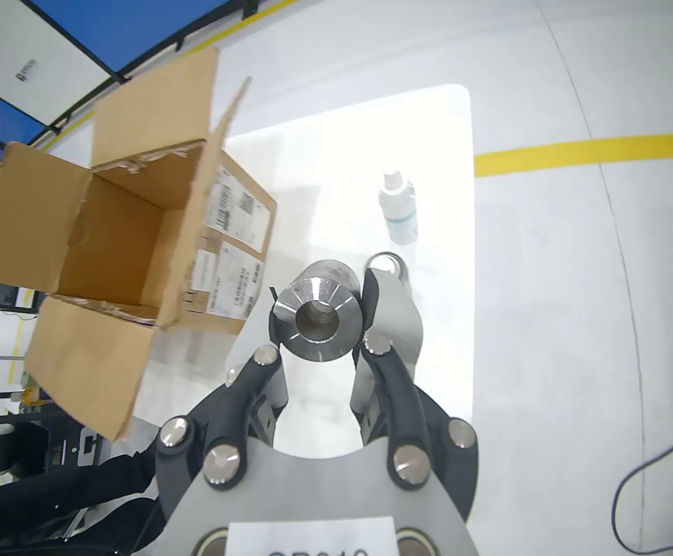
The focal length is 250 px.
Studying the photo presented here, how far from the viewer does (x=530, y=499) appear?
63.7 centimetres

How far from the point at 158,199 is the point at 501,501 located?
1117mm

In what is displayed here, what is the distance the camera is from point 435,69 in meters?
1.13

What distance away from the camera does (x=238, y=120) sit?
59.07 inches

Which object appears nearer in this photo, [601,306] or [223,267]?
[223,267]

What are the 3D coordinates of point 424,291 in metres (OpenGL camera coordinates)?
(0.115, -0.022, -0.338)

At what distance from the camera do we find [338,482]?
5.4cm

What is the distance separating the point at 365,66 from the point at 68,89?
2.79 m

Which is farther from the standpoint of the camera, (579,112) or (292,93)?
(292,93)

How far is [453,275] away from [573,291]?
25.86 inches

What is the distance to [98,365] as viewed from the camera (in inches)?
10.43

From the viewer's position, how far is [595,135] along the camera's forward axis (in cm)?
81.7

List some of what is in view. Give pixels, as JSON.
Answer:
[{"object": "metal cylinder", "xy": [320, 316]}]

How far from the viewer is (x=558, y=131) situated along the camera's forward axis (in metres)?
0.87

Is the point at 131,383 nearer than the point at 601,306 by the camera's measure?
Yes

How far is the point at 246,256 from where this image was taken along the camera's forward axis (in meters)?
0.39

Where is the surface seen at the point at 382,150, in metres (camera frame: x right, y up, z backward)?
(0.073, 0.199, -0.406)

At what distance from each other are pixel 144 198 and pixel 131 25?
2.44 meters
